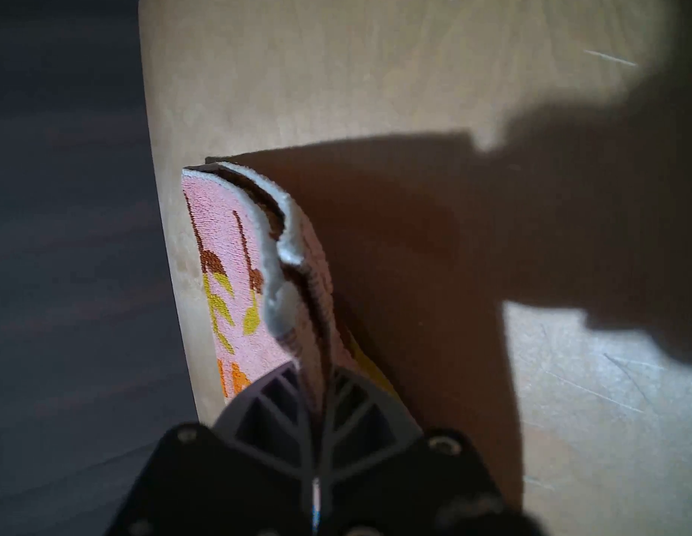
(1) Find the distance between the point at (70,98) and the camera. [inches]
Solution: approximately 27.5 in
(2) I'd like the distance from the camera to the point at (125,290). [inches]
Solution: approximately 36.0 in
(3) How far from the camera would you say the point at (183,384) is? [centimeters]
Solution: approximately 111.3 cm
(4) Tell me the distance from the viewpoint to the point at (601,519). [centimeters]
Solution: approximately 12.2 cm
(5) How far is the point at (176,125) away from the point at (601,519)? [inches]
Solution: approximately 16.4 in
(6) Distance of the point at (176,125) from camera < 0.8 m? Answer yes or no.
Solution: yes
